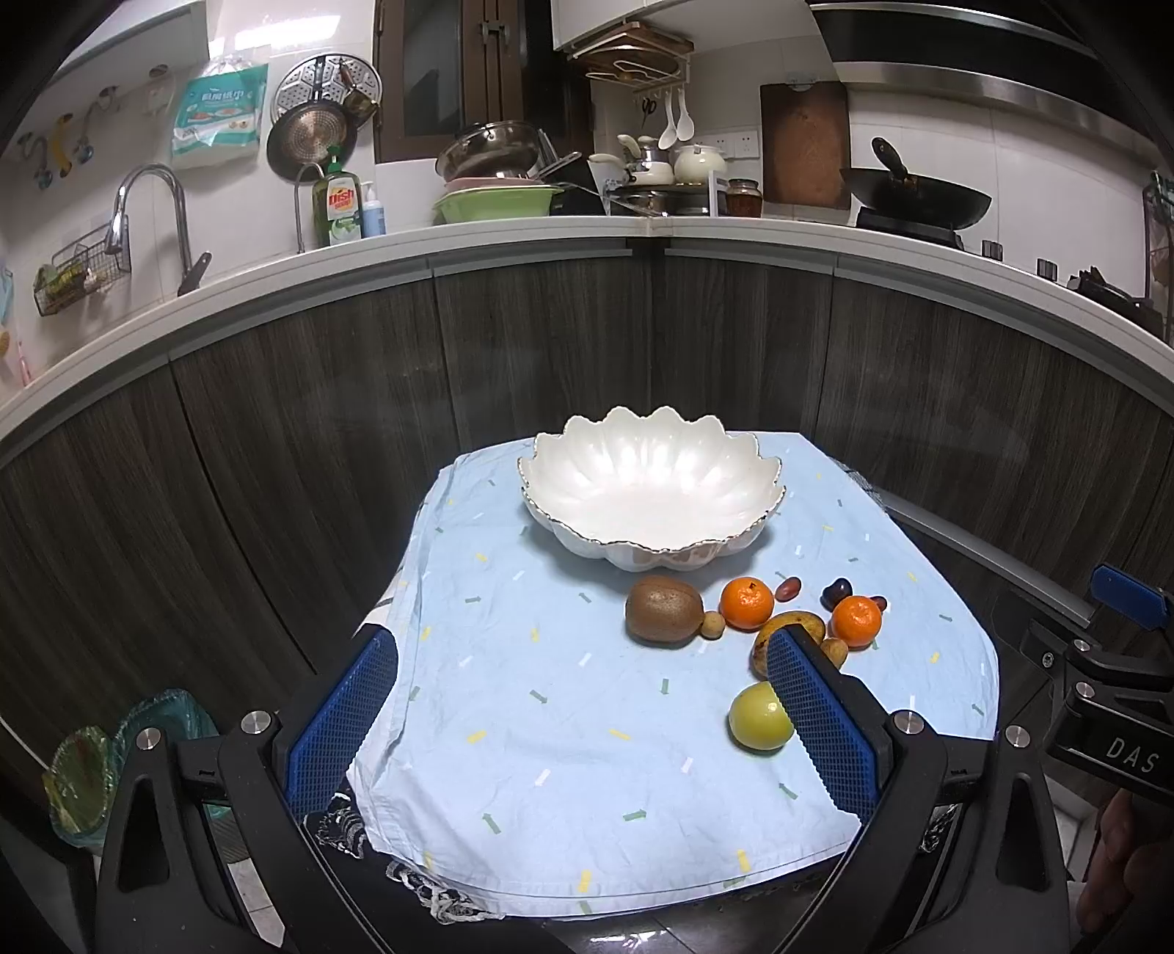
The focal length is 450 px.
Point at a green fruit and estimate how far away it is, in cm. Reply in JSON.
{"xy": [760, 723], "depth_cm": 24.2}
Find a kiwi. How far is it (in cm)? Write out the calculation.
Location: (662, 610)
Endpoints: (627, 598), (700, 623)
Size in pixels = sqrt((700 - 627)**2 + (623 - 598)**2) = 77 px
Physical size ~ 6.1 cm
Depth = focal length * physical size / size in pixels = 450 * 6.1 / 77 = 35.6 cm
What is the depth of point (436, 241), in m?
0.529
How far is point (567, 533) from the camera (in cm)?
38.2
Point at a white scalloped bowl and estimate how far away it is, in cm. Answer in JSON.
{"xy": [633, 492], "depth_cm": 53.7}
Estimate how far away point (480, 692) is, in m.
0.313
